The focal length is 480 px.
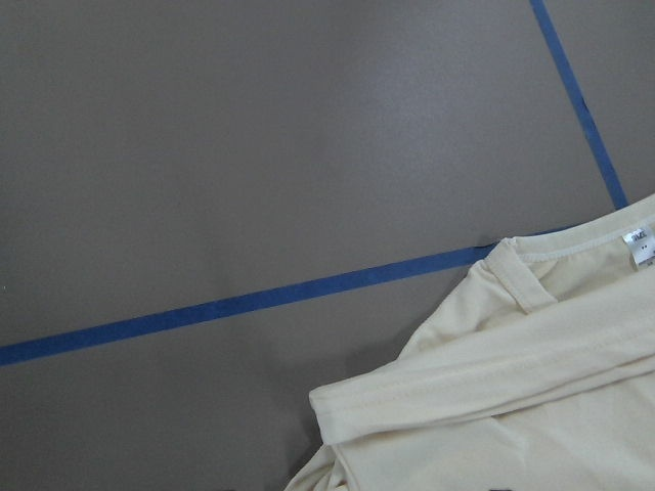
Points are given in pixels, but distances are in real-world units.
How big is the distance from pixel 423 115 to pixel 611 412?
0.202 m

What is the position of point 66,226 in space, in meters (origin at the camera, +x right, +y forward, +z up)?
(-0.148, 0.270, 0.012)

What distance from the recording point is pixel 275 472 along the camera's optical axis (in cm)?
24.3

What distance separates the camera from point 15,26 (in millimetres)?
298

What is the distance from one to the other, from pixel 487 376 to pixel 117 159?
242 millimetres

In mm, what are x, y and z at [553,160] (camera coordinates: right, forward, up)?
(143, 302, 56)

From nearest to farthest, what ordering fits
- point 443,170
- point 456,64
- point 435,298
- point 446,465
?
point 446,465, point 435,298, point 443,170, point 456,64

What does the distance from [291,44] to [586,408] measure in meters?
0.278

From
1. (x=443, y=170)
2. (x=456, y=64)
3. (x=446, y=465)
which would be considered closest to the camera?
(x=446, y=465)

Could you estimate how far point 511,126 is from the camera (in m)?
0.306

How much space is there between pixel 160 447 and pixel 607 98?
13.66 inches

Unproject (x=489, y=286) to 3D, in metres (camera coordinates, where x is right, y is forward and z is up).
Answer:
(0.090, 0.265, -0.022)

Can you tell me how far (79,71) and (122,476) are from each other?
0.236 metres

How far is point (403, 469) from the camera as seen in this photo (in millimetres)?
239

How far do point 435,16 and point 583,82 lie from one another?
4.30 inches

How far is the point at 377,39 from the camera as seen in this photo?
0.315 meters

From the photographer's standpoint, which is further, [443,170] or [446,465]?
[443,170]

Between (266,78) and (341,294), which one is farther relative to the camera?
(266,78)

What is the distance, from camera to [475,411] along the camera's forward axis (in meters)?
0.245

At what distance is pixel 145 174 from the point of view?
0.280m

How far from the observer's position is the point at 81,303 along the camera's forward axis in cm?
25.8

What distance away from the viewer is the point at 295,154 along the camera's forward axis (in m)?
0.290
